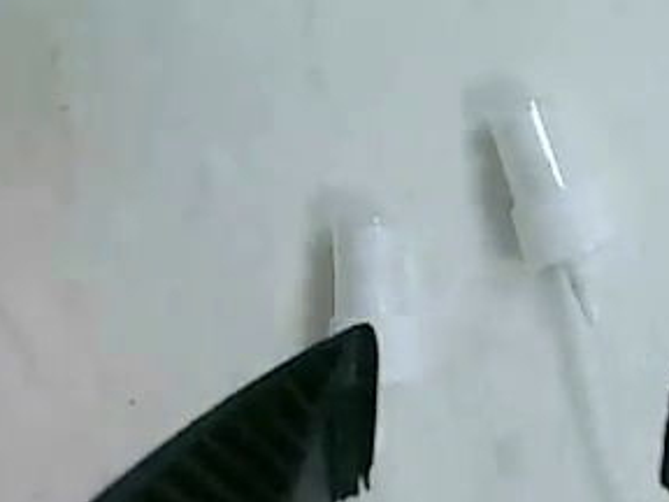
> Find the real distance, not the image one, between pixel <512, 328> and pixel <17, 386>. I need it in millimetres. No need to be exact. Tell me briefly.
About 125 millimetres, straight-line.
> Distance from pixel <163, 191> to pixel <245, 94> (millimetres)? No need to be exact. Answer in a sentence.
That's roughly 32 millimetres.
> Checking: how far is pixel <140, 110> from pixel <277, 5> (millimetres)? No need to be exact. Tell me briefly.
Looks like 44 millimetres.
